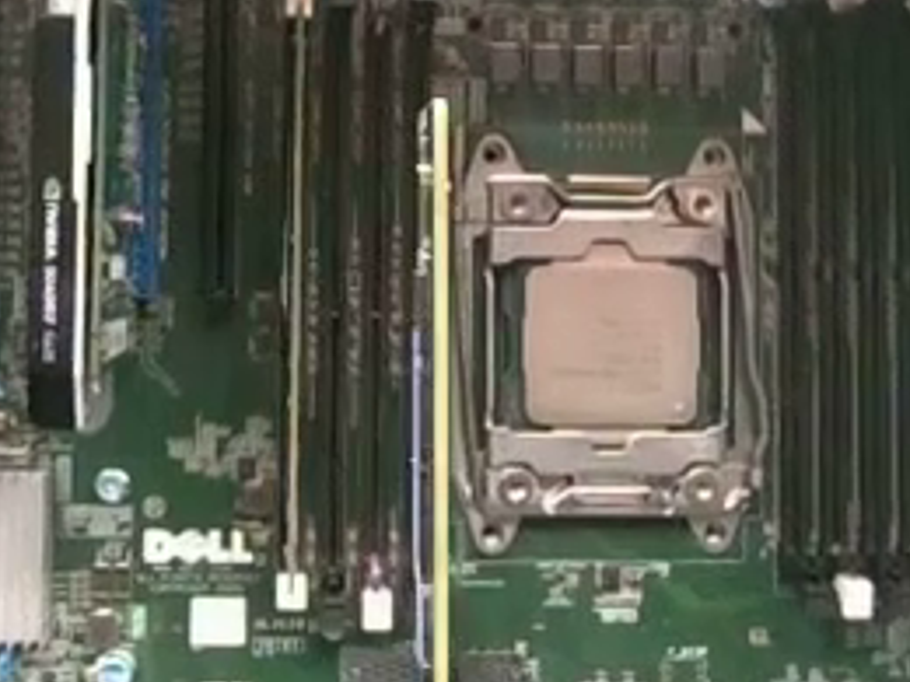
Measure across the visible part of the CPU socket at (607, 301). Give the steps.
Real size ≈ 8.3 cm
Opposite edges: (607, 180), (607, 519)
Size in pixels = 519 - 180 = 339 px
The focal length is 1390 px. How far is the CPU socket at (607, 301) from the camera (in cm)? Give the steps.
Depth = focal length × real size / size in pixels = 1390 × 8.3 / 339 = 34.0 cm
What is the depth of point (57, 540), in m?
0.337
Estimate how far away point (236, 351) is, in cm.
34.2
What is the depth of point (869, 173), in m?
0.348
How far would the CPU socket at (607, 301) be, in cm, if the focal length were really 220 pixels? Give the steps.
Depth = focal length × real size / size in pixels = 220 × 8.3 / 339 = 5.4 cm
